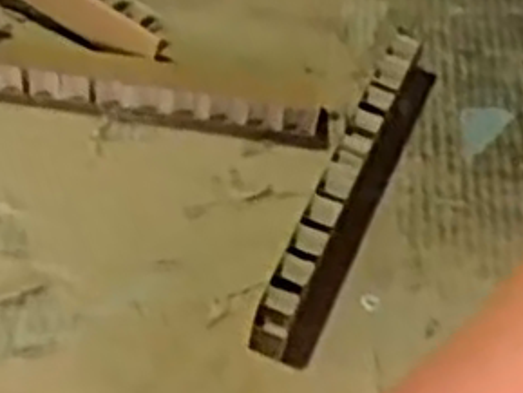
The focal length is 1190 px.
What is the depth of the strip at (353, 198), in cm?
54.9
